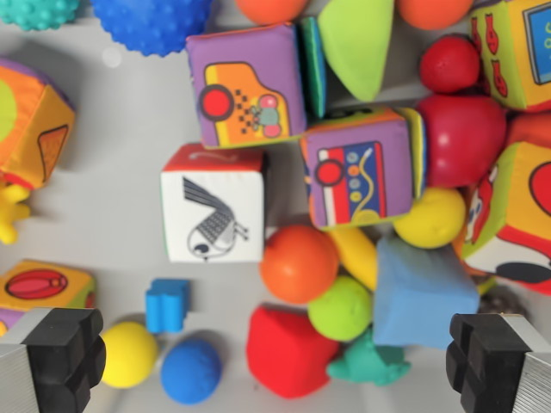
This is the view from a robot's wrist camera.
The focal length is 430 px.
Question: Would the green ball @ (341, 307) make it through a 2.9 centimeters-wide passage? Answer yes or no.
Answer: No.

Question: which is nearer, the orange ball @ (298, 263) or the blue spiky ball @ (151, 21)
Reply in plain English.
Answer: Out of the orange ball @ (298, 263) and the blue spiky ball @ (151, 21), closest to the camera is the blue spiky ball.

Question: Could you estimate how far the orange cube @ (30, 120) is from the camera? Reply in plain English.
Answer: The distance from the camera to the orange cube @ (30, 120) is 32.6 centimeters.

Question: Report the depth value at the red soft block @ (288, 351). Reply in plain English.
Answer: Looking through the camera, the red soft block @ (288, 351) is about 41.8 centimeters away.

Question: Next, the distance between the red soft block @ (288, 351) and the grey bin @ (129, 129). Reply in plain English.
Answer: The distance separating the red soft block @ (288, 351) and the grey bin @ (129, 129) is roughly 25.5 centimeters.

